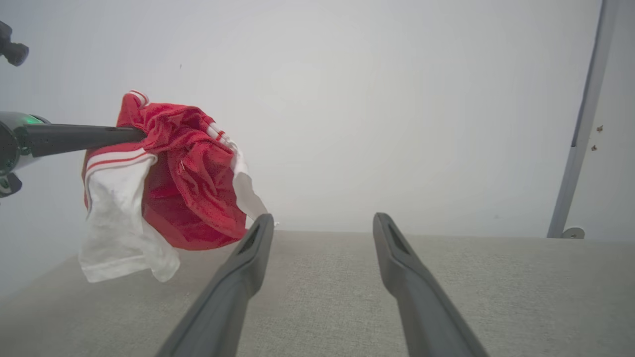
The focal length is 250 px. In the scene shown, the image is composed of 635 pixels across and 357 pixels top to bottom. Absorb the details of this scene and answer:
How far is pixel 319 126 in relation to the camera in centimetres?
51.3

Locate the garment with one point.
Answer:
(173, 188)

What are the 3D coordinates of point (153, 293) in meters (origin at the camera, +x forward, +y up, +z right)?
(0.342, -0.165, -0.230)

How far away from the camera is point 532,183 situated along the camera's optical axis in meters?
0.459

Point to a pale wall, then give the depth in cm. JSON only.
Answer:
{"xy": [347, 99], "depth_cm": 48.2}

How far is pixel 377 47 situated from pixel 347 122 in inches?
5.72

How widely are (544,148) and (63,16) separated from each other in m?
1.009

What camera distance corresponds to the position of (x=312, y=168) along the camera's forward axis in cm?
55.1

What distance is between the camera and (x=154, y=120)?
222 mm

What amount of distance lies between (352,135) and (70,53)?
26.08 inches

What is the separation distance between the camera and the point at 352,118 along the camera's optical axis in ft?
1.618

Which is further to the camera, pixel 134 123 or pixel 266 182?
pixel 266 182

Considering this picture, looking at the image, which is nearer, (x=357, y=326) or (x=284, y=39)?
(x=357, y=326)

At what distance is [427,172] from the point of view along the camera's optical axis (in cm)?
49.8

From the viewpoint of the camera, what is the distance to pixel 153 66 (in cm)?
52.0

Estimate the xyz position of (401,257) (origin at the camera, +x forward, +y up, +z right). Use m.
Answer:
(0.081, -0.027, 0.029)

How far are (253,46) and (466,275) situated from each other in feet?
1.693

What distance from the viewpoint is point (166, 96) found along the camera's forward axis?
21.48 inches

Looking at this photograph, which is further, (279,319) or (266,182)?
(266,182)
